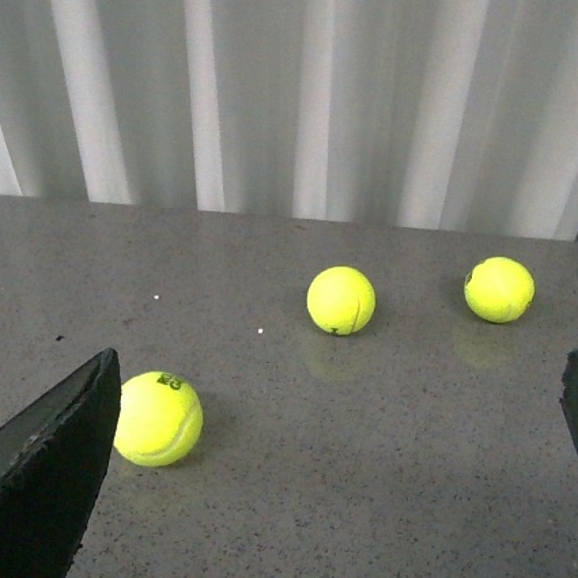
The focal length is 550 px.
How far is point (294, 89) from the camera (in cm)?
67.7
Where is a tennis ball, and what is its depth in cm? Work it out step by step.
Pixel: (159, 422)
Edges: (153, 465), (166, 373)
Span in pixels = sqrt((166 - 153)^2 + (465 - 373)^2) = 93 px
Physical span ≈ 6.5 cm
Depth = focal length * physical span / span in pixels = 550 * 6.5 / 93 = 38.4 cm
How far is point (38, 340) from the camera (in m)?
0.514
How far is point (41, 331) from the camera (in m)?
0.526
